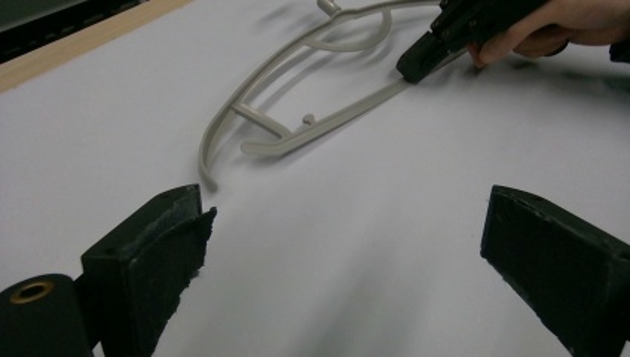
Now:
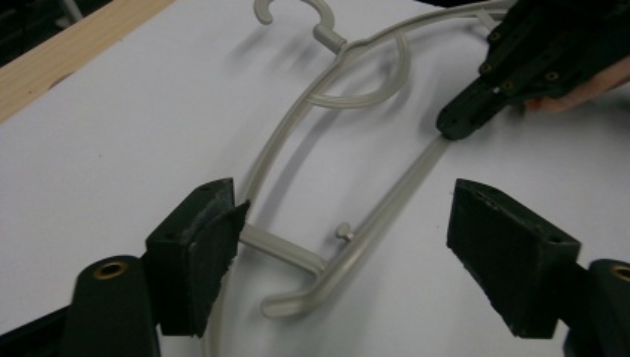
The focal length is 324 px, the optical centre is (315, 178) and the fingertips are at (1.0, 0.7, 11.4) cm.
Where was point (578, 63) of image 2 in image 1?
[490, 12]
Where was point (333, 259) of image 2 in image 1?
[297, 131]
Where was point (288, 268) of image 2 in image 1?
[265, 131]
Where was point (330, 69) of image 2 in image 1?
[323, 24]
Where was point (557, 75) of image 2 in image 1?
[476, 21]
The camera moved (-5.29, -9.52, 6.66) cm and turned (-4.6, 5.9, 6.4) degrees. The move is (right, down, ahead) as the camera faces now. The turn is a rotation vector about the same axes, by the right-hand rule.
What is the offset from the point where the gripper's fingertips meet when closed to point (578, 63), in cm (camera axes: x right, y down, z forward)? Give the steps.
In image 1: (490, 12)
Lens distortion: small
Without the rotation = (490, 12) rotated by (4.6, -5.9, -6.4) degrees = (436, -31)
Disparity in x = 436 - 578 = -142 px
Pixels from centre = 436 - 315 = 121 px
Depth = (focal length × move right - pixels from centre × move ahead) / disparity = (324 × (-5.29) - 121 × 6.66) / (-142) = (-1713.96 - 805.86) / (-142) = -2519.82 / (-142) = 17.7 cm
Right of the camera ≈ 14.6 cm
Down from the camera ≈ -6.4 cm
From the fingertips = (right, down, depth) - fingertips = (14.6, -6.4, 17.7) - (1.0, 0.7, 11.4) = (13.6, -7.1, 6.3) cm
Between the fingers? no
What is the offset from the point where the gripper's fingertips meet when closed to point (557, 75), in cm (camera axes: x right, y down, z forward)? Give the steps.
In image 1: (476, 21)
Lens distortion: small
Without the rotation = (476, 21) rotated by (4.6, -5.9, -6.4) degrees = (423, -20)
Disparity in x = 423 - 557 = -134 px
Pixels from centre = 423 - 315 = 108 px
Depth = (focal length × move right - pixels from centre × move ahead) / disparity = (324 × (-5.29) - 108 × 6.66) / (-134) = (-1713.96 - 719.28) / (-134) = -2433.24 / (-134) = 18.2 cm
Right of the camera ≈ 13.8 cm
Down from the camera ≈ -5.9 cm
From the fingertips = (right, down, depth) - fingertips = (13.8, -5.9, 18.2) - (1.0, 0.7, 11.4) = (12.8, -6.6, 6.8) cm
Between the fingers? no
